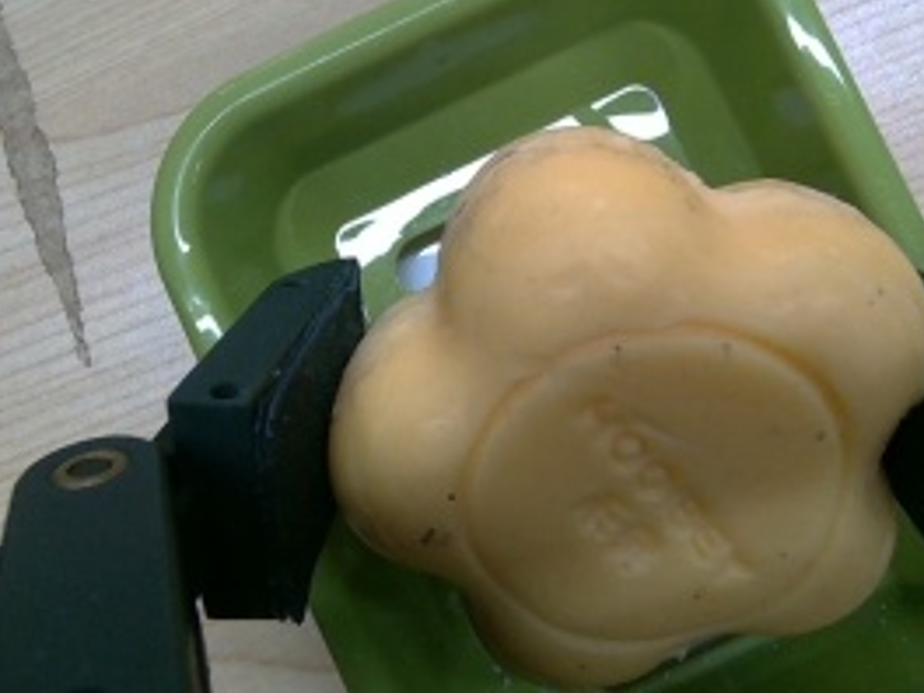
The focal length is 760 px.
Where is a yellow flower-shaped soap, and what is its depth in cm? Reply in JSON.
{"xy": [624, 404], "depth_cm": 6.5}
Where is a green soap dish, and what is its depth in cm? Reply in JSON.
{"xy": [635, 26], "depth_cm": 11.7}
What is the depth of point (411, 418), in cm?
6.8
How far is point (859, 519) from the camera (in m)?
0.070
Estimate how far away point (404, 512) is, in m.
0.067
